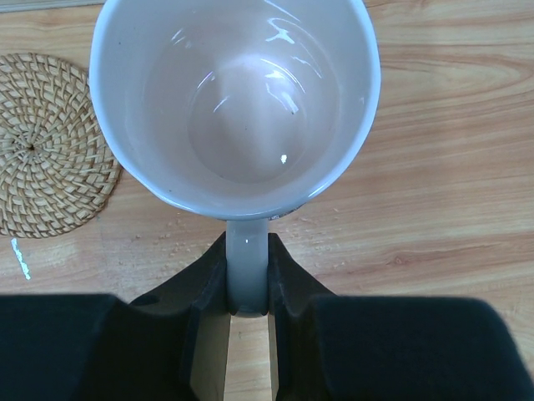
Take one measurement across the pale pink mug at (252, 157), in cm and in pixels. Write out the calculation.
Real span ≈ 7.1 cm
Edge pixels: (117, 157), (354, 157)
Apparent span = 354 − 117 = 237 px
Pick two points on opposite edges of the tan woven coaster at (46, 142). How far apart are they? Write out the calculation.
Real span ≈ 10.2 cm
Edge pixels: (60, 58), (60, 234)
Apparent span = 234 − 58 = 176 px
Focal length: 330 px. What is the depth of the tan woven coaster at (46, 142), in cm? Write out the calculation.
Distance from the camera = focal length × real span ÷ apparent span = 330 × 10.2 ÷ 176 = 19.1 cm
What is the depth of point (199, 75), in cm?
13.7
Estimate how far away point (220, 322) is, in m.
0.090
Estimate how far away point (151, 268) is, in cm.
19.5
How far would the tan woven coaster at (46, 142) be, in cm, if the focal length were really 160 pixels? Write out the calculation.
Distance from the camera = focal length × real span ÷ apparent span = 160 × 10.2 ÷ 176 = 9.3 cm
